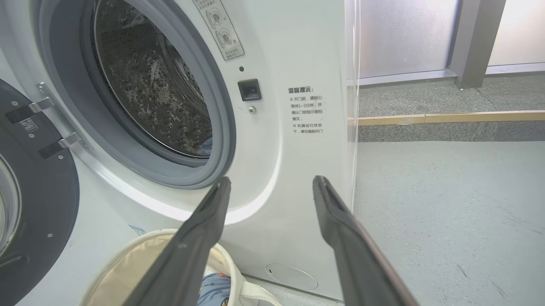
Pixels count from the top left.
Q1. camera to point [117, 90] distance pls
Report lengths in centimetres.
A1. approximately 42.4 cm

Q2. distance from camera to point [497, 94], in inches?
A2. approximately 29.8 in

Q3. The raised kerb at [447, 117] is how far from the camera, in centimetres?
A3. approximately 73.7 cm

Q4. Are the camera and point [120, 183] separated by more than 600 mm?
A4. no

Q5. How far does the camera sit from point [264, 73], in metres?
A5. approximately 0.205 m

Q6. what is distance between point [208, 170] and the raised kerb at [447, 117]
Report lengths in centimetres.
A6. approximately 86.4 cm

